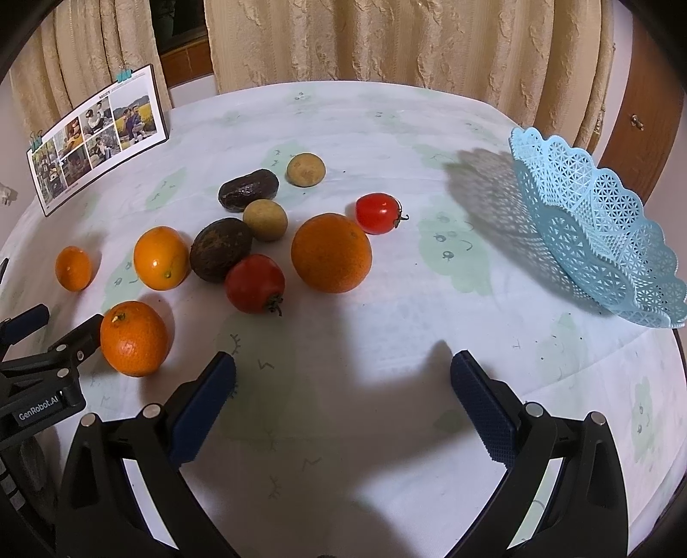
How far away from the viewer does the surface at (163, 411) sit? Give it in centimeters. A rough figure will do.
6 cm from the camera.
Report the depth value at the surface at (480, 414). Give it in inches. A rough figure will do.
Somewhere near 3 in.
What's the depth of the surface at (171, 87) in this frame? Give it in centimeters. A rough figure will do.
49 cm, roughly.
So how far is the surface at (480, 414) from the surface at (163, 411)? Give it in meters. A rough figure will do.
Straight line: 0.11 m.
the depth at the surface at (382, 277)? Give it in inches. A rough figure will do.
6 in, roughly.
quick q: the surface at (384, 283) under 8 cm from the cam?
no
